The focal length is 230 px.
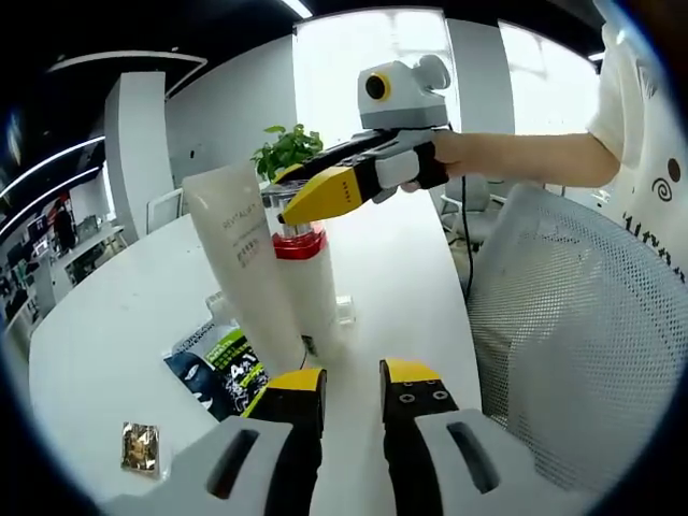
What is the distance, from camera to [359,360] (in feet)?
0.686

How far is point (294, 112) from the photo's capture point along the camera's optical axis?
2.149 m

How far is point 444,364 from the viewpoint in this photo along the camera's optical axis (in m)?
0.191

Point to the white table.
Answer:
(129, 312)

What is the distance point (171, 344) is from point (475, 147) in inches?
16.80

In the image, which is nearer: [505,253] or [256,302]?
[256,302]

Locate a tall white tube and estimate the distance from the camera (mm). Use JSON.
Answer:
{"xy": [242, 263], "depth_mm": 108}

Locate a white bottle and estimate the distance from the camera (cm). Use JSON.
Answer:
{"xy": [310, 290], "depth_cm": 16.8}

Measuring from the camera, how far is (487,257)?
0.866 ft

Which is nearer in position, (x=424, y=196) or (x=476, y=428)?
(x=476, y=428)

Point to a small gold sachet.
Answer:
(140, 447)

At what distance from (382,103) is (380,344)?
233 millimetres

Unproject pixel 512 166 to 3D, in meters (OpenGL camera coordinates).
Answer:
(0.170, 0.095, -0.178)

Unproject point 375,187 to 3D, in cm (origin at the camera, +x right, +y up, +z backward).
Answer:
(1.7, 4.6, -14.5)

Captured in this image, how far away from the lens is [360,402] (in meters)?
0.167

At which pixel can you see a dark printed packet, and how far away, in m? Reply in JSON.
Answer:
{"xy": [220, 371], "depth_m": 0.188}

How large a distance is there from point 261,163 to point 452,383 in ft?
3.517

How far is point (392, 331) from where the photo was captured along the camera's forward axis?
0.240 m

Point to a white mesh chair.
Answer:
(581, 344)

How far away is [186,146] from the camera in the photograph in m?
2.428

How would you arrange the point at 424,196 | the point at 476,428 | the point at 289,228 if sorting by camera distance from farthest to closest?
the point at 424,196 > the point at 289,228 > the point at 476,428

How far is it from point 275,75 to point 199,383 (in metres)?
2.957

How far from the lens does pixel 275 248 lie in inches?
5.81
